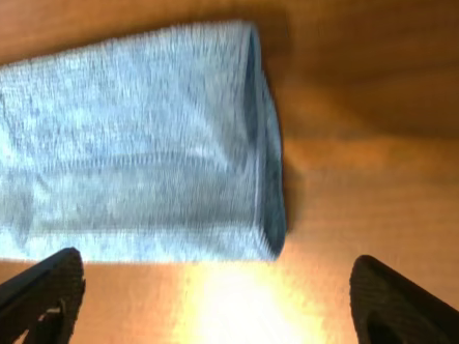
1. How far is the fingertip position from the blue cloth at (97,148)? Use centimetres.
about 11.4 cm
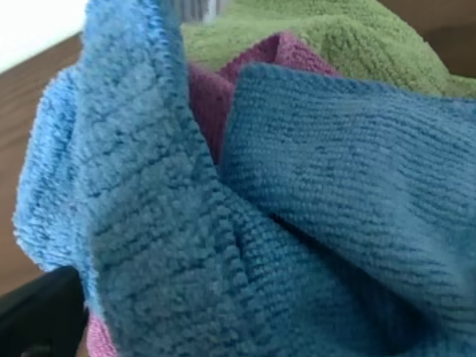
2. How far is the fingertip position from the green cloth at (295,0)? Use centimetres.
about 14.1 cm
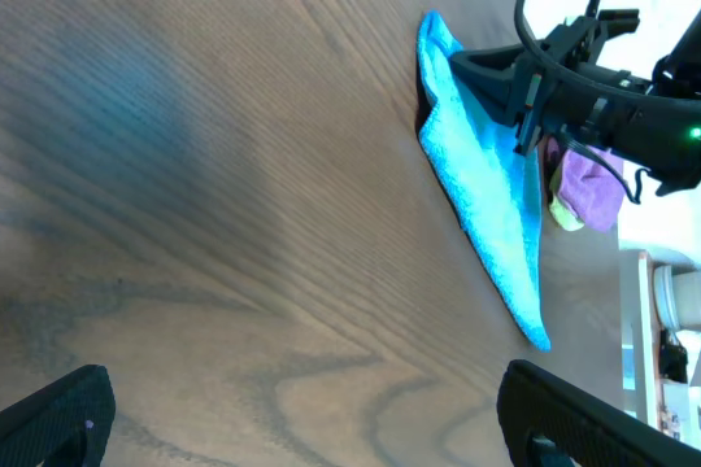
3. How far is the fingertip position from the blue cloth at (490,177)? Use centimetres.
about 36.8 cm
